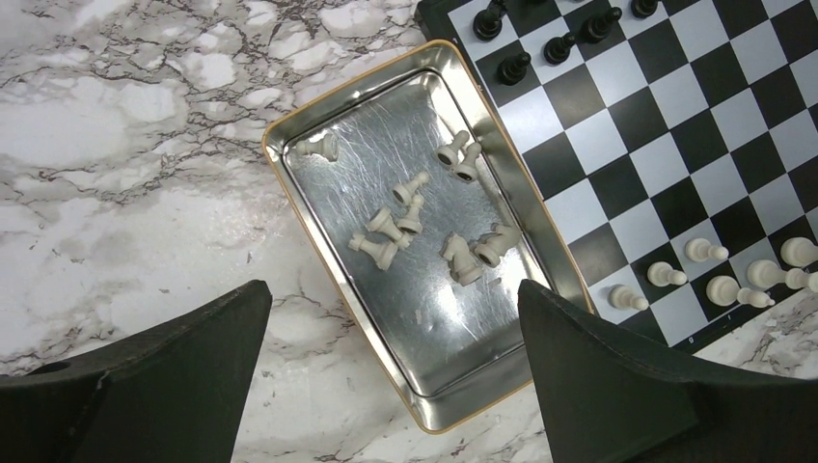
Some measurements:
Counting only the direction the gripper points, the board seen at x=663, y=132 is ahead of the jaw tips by 139 mm.
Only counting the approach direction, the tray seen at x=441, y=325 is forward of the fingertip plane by 49 mm.
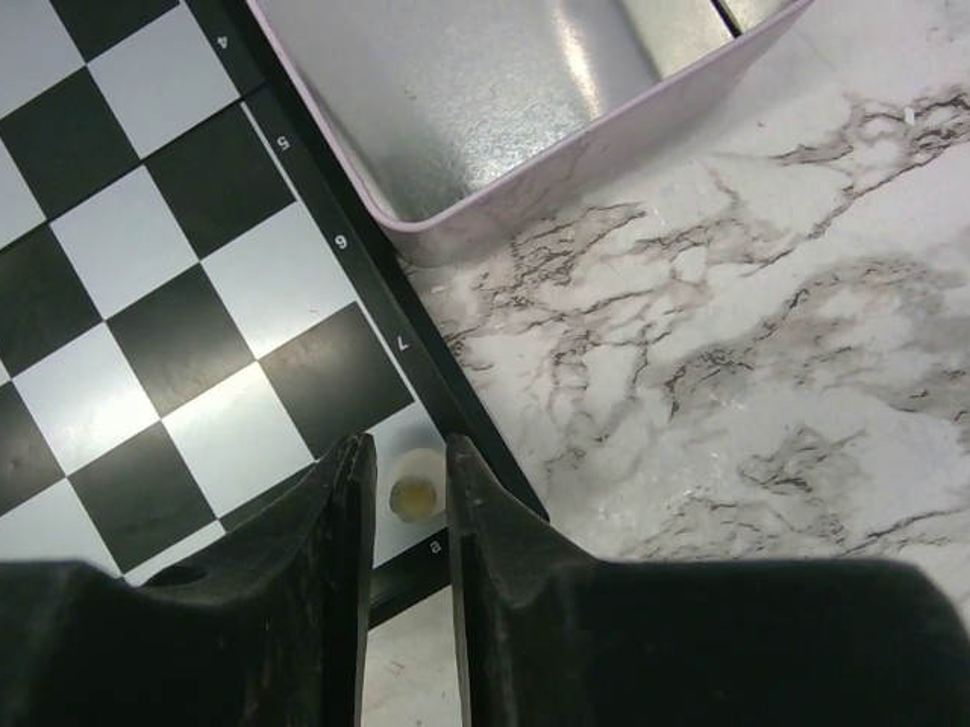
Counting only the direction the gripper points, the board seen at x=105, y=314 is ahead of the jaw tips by 45 mm.
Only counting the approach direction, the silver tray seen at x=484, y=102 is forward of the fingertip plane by 96 mm.
